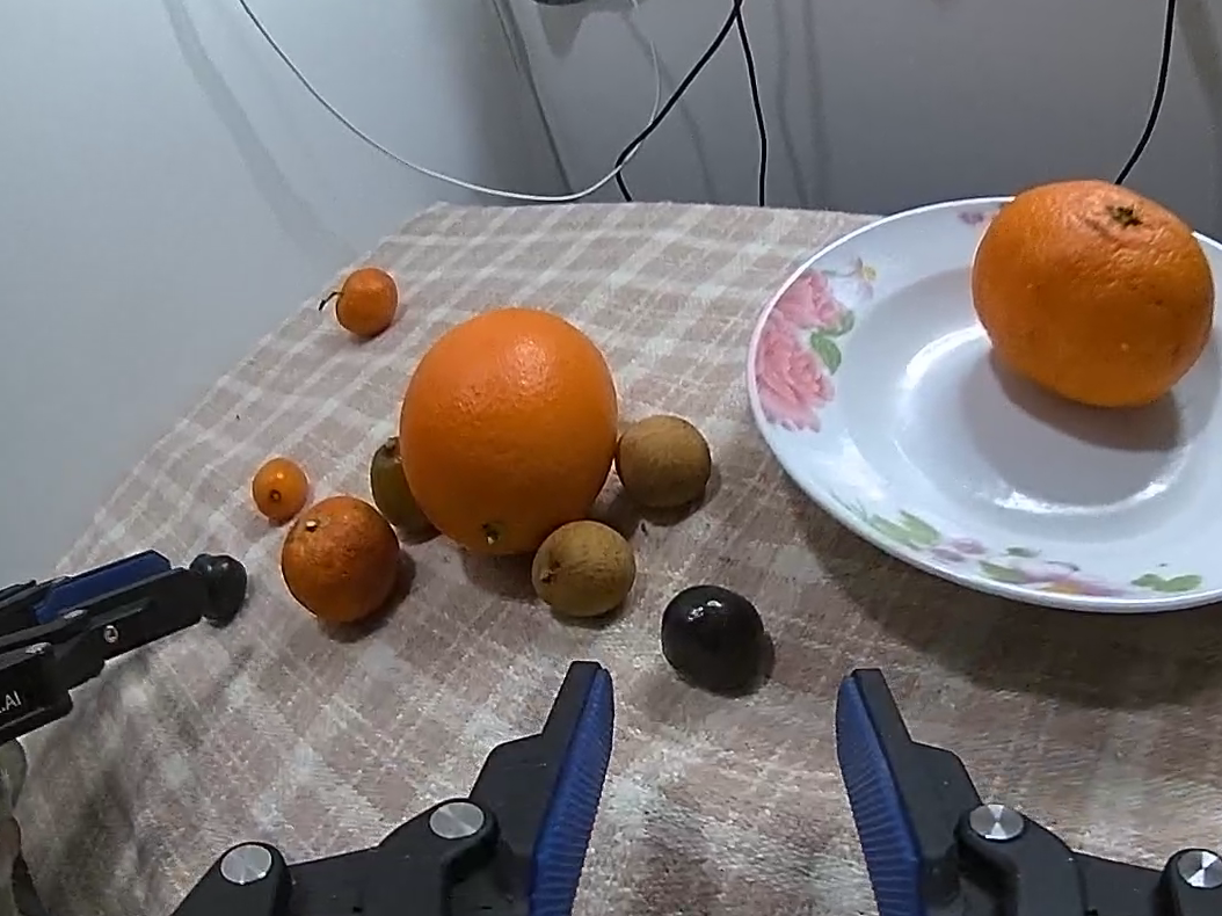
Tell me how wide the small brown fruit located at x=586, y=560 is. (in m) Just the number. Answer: 0.027
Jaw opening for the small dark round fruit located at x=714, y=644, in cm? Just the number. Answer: 2.4
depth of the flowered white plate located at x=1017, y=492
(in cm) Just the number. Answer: 18.1
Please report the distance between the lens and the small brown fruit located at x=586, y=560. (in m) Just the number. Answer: 0.178
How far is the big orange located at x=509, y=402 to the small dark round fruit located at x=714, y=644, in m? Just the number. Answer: 0.080
